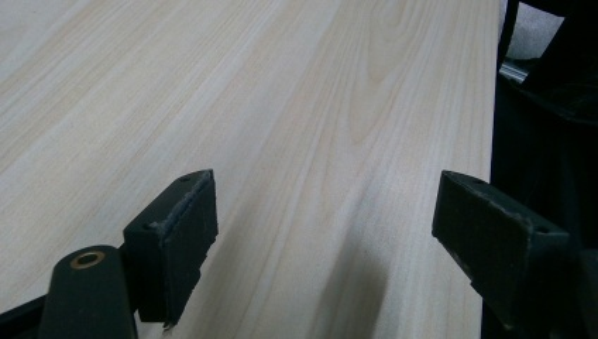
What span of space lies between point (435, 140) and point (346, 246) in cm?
7.6

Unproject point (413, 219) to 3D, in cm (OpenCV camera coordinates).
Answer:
(5.1, 2.2, 13.6)

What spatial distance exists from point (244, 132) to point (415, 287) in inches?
3.88

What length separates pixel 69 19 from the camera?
15.5 centimetres

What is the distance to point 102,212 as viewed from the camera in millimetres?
116

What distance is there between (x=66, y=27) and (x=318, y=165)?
143 mm

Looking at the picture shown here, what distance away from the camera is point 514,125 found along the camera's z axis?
258 millimetres

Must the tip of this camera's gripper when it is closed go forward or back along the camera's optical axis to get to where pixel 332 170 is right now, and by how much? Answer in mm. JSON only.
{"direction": "forward", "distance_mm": 27}

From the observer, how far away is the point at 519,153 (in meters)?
0.246

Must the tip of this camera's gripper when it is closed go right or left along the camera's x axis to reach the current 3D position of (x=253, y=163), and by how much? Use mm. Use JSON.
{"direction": "left", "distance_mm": 30}

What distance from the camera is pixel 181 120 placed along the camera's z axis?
139mm

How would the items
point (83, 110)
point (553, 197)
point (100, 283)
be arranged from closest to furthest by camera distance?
point (100, 283) < point (83, 110) < point (553, 197)

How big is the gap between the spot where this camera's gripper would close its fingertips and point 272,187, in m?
0.028

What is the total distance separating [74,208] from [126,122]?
0.041 meters

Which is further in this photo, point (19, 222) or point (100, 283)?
point (19, 222)

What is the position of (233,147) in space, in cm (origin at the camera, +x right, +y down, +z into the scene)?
(-2.9, -1.0, 13.7)

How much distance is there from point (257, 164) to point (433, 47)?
139 mm

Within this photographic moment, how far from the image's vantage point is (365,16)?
19.3 cm

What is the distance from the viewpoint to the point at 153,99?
0.142 metres

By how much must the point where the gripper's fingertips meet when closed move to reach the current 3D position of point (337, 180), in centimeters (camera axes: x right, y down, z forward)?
(0.8, -0.3, 2.5)

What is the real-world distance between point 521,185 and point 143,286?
0.861ft

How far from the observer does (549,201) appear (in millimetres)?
222

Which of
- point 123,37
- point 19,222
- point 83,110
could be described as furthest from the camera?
point 123,37

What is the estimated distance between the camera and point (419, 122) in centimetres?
16.2

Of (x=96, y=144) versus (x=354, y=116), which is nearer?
(x=96, y=144)

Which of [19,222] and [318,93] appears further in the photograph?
[318,93]

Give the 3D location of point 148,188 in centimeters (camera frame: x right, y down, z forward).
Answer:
(-6.1, 0.8, 12.3)
